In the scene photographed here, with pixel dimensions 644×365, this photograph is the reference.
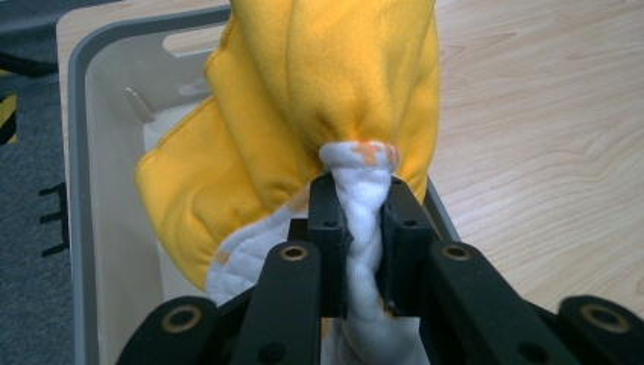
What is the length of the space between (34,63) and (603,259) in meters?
1.451

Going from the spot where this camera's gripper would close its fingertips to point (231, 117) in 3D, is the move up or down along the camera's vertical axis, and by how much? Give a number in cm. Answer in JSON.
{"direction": "up", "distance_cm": 3.4}

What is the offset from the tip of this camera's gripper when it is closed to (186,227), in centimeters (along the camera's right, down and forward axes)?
(-6.9, 1.2, 3.0)

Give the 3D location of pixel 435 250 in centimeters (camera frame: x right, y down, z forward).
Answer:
(2.5, 1.5, 7.4)

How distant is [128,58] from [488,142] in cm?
32.0

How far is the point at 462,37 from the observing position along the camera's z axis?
0.375 metres

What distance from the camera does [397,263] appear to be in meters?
0.080

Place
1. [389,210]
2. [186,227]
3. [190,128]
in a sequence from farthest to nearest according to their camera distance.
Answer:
[190,128] > [186,227] > [389,210]

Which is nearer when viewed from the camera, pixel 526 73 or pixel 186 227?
pixel 186 227

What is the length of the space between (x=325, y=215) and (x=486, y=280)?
0.038 metres

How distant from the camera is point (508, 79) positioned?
35.1 centimetres

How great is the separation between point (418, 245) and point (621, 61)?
0.457m

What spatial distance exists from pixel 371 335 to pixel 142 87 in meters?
0.281

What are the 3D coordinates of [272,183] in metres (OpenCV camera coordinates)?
(-0.018, 0.000, 0.123)

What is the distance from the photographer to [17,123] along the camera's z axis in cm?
100.2

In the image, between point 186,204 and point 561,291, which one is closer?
point 186,204

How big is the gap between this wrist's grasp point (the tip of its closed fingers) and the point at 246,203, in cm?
4.7

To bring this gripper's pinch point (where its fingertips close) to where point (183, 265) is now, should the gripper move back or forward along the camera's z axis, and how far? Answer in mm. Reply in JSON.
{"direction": "forward", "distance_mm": 40}

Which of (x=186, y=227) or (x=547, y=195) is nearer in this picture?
(x=186, y=227)

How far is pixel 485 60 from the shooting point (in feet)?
1.185

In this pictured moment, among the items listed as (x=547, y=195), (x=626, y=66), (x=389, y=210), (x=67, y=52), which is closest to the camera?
(x=389, y=210)

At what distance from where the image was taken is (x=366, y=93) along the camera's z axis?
8.5cm

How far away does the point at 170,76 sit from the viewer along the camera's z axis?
28.2cm

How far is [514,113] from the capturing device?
1.088ft

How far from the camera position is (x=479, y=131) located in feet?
1.050

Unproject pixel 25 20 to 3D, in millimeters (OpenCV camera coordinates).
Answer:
(-1040, -567, 1149)

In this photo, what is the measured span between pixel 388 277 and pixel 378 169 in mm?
29
